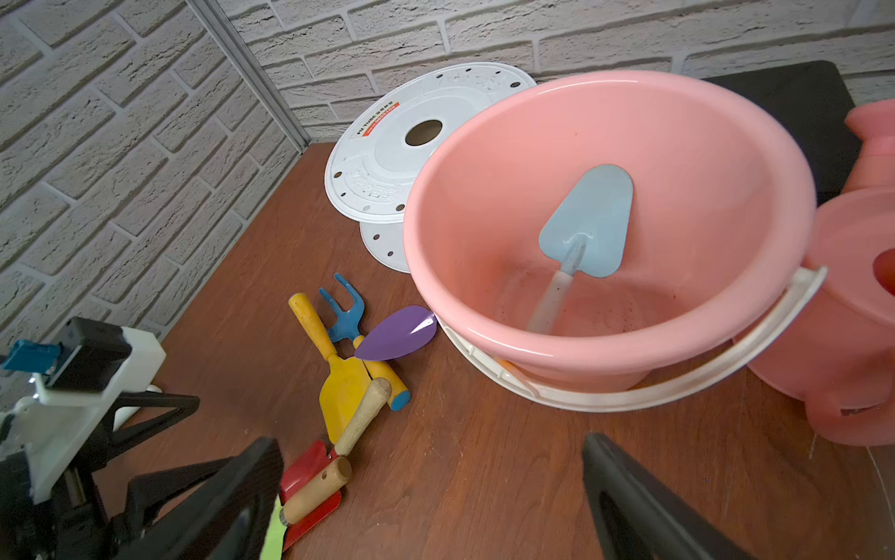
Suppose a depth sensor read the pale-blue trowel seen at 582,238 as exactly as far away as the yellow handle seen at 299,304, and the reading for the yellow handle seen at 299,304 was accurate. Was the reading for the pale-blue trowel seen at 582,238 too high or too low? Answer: Too high.
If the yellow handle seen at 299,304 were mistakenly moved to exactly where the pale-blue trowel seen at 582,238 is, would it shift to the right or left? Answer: Right.
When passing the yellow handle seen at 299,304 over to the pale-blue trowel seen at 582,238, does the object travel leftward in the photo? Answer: No.
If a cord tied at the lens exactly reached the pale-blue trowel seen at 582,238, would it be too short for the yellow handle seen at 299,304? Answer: Yes.
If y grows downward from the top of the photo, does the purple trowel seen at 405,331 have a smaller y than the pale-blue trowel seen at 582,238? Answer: No.
